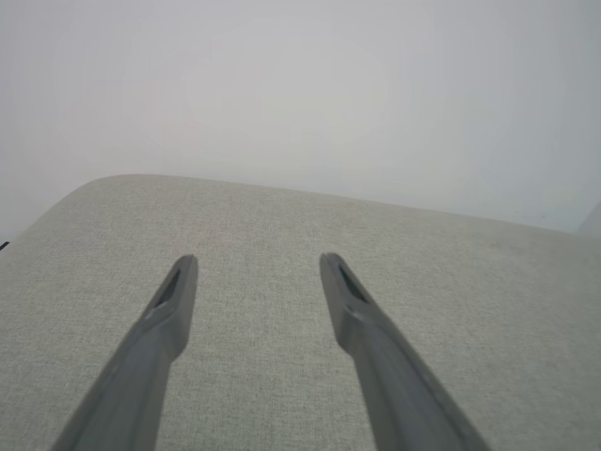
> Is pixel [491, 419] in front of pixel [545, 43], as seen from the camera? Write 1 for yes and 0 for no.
1
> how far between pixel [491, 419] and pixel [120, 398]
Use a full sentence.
The distance separating pixel [491, 419] and pixel [120, 398] is roughly 25.2 centimetres.
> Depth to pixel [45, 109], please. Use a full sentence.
The depth of pixel [45, 109] is 49.8 centimetres.
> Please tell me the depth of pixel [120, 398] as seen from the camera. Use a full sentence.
The camera is separated from pixel [120, 398] by 5.8 centimetres.
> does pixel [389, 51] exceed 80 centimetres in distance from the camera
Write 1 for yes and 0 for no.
0
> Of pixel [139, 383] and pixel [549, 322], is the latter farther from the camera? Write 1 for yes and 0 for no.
1
